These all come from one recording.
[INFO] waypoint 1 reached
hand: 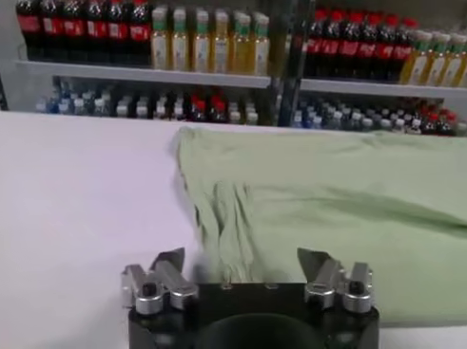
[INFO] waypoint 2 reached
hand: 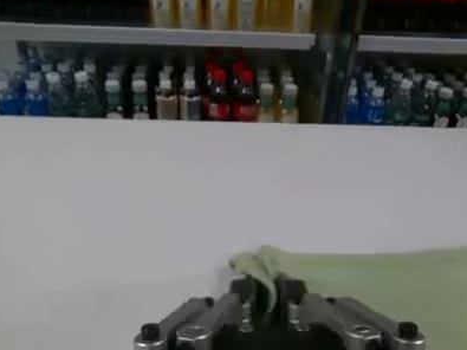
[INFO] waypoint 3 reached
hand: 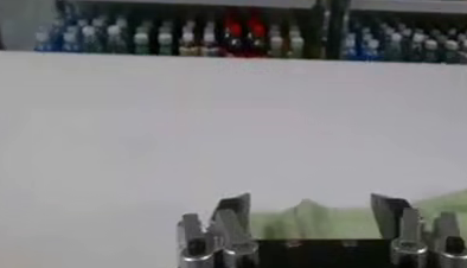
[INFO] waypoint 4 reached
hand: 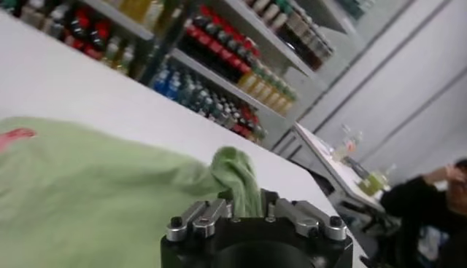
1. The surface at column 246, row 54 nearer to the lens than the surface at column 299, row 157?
yep
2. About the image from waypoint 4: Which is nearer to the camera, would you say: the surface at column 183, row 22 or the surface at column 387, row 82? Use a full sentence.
Out of the surface at column 183, row 22 and the surface at column 387, row 82, closest to the camera is the surface at column 183, row 22.
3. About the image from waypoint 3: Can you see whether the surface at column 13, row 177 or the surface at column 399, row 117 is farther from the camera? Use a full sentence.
Between the surface at column 13, row 177 and the surface at column 399, row 117, the one lying at greater depth is the surface at column 399, row 117.
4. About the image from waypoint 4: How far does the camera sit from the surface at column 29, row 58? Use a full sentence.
The depth of the surface at column 29, row 58 is 33.5 centimetres.
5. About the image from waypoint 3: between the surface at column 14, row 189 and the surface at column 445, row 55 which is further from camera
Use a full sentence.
Comparing the surface at column 445, row 55 and the surface at column 14, row 189, the more distant object is the surface at column 445, row 55.
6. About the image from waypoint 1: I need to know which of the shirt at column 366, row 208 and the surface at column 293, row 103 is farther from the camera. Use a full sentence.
Comparing how far the shirt at column 366, row 208 and the surface at column 293, row 103 are from the camera, the farther is the surface at column 293, row 103.
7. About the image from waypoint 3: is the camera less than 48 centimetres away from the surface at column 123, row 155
yep
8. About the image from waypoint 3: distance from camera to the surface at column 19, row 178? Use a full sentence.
The range from the camera to the surface at column 19, row 178 is 34.8 centimetres.
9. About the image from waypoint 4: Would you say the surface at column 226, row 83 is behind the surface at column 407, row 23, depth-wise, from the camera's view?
nope
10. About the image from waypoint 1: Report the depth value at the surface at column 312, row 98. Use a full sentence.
The surface at column 312, row 98 is at a depth of 146.2 centimetres.
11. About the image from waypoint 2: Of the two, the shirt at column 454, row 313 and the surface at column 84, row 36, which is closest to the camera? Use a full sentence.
Comparing the shirt at column 454, row 313 with the surface at column 84, row 36, the nearer to the camera is the shirt at column 454, row 313.
